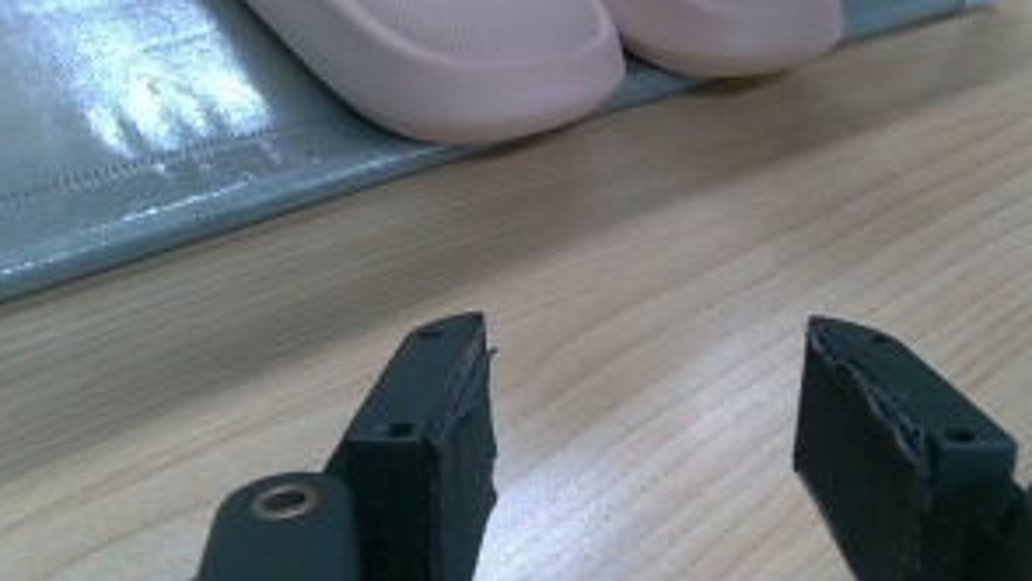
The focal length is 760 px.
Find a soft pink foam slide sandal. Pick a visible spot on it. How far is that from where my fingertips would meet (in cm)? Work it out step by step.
Where the fingertips would meet: at (666, 402), depth ≈ 11.2 cm
Soft pink foam slide sandal: at (470, 54), depth ≈ 20.1 cm
Forward = object depth - fingertip depth = 20.1 - 11.2 = 8.9 cm
Right of the fingertips ≈ -4.4 cm
Down from the fingertips ≈ -9.1 cm
Straight-line distance = √(forward² + right² + down²) = √(8.9² + (-4.4)² + (-9.1)²) = 13.5 cm
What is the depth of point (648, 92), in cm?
26.2
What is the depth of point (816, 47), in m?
0.269
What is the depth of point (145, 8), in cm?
23.0
